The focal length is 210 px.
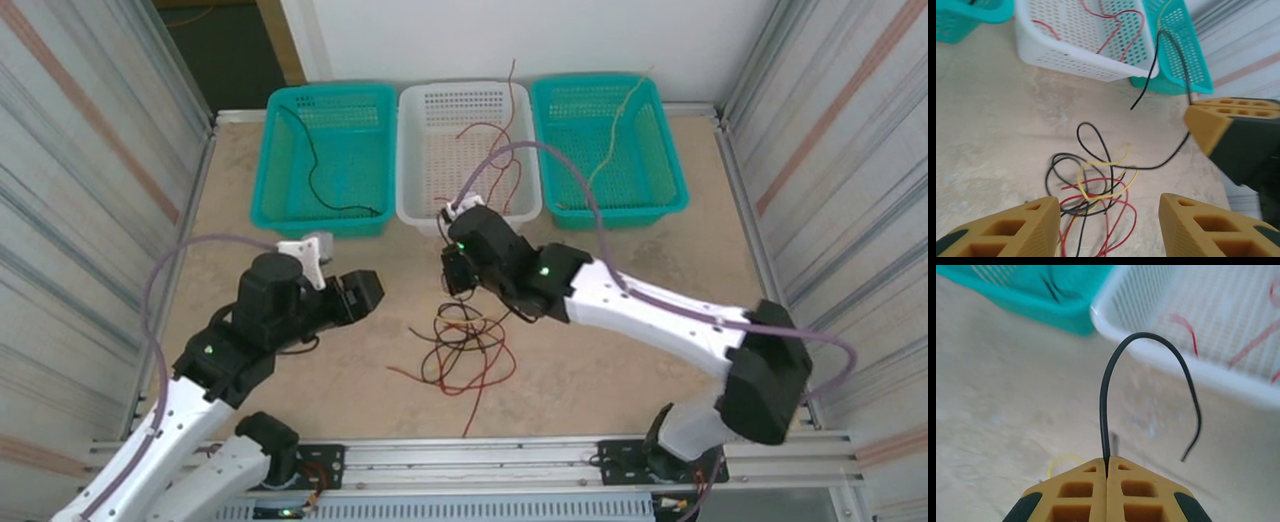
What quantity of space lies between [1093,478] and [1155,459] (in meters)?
0.206

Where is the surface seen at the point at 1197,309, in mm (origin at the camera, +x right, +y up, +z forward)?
(140, 127, 324)

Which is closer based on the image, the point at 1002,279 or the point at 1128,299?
the point at 1128,299

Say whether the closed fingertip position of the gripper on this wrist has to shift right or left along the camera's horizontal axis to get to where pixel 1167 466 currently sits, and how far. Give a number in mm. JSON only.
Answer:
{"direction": "right", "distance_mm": 73}

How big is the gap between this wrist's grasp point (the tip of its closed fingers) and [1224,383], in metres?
0.140

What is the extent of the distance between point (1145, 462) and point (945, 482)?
273 mm

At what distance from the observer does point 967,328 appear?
38.6 centimetres

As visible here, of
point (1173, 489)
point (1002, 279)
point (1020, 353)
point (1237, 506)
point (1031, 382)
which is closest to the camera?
point (1173, 489)

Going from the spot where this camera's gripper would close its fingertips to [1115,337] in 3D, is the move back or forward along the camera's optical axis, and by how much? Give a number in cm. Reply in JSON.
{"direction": "forward", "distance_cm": 11.6}

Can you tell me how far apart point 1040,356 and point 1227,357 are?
0.279 m

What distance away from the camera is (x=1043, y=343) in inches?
13.74

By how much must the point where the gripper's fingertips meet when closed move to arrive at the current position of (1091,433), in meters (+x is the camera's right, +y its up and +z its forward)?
(-0.021, -0.021, 0.190)

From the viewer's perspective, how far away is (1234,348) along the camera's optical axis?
0.293 metres

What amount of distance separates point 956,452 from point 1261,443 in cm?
40.3

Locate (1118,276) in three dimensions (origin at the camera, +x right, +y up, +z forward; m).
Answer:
(0.013, 0.132, 0.240)

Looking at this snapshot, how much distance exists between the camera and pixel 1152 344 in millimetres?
199

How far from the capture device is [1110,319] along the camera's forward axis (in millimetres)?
238

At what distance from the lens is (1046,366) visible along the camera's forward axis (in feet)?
1.089

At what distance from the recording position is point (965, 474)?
28.7 centimetres

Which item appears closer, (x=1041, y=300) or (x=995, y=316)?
(x=1041, y=300)

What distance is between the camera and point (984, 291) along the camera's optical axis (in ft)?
0.864

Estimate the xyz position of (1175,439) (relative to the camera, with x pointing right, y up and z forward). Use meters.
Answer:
(0.087, -0.060, 0.267)

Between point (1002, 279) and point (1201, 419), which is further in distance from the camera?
point (1002, 279)

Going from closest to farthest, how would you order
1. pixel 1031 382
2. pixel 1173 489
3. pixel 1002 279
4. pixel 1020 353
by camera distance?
pixel 1173 489
pixel 1031 382
pixel 1020 353
pixel 1002 279

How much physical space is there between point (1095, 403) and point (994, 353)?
20.0 cm

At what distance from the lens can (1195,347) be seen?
0.983 feet

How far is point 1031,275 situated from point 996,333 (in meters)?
0.139
